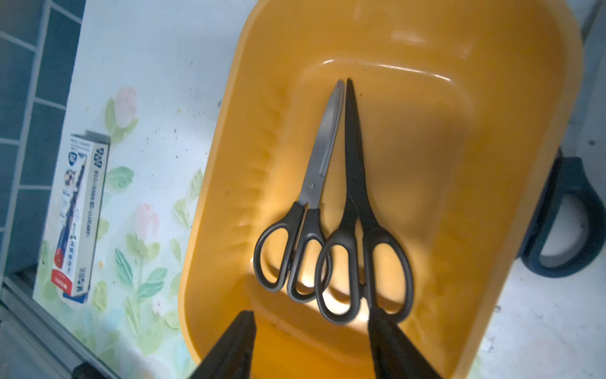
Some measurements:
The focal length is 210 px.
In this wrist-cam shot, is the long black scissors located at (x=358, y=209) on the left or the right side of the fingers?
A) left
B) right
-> B
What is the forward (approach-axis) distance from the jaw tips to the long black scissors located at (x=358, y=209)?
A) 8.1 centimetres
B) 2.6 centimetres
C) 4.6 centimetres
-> A
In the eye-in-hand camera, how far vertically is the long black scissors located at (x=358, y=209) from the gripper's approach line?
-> Up: 0.4 centimetres
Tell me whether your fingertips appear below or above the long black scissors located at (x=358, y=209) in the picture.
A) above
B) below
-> B
